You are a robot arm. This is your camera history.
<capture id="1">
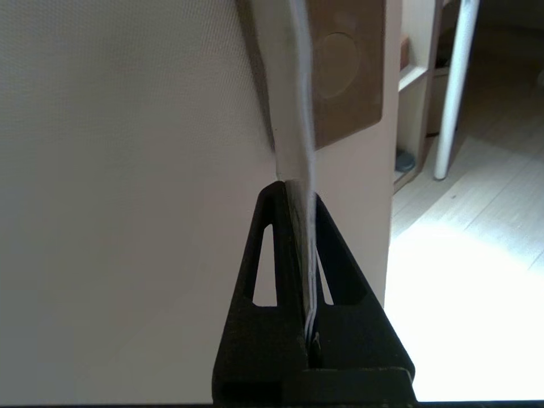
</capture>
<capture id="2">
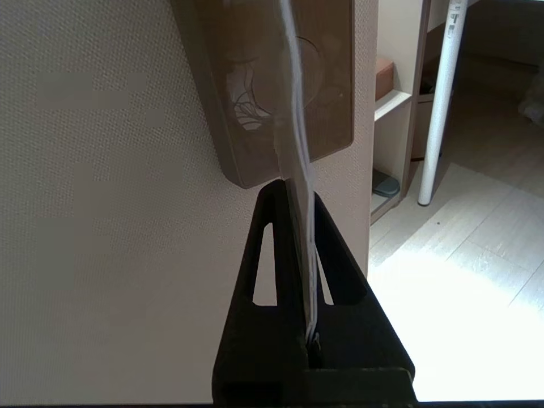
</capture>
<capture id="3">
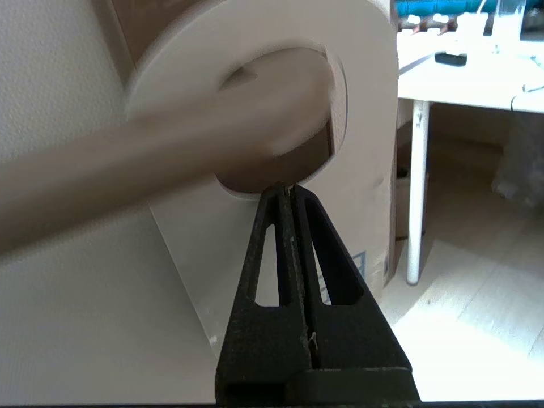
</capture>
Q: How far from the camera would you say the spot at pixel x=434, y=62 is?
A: 1056 mm
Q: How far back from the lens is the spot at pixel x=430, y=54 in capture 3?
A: 1085 mm
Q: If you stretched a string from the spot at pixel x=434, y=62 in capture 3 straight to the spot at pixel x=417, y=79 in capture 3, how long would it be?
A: 155 mm
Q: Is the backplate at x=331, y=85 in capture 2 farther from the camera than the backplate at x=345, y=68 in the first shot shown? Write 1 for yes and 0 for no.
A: 0
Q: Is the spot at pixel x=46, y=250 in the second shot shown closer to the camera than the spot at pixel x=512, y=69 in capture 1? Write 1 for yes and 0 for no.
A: 1
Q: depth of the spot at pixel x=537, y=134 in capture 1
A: 1424 mm
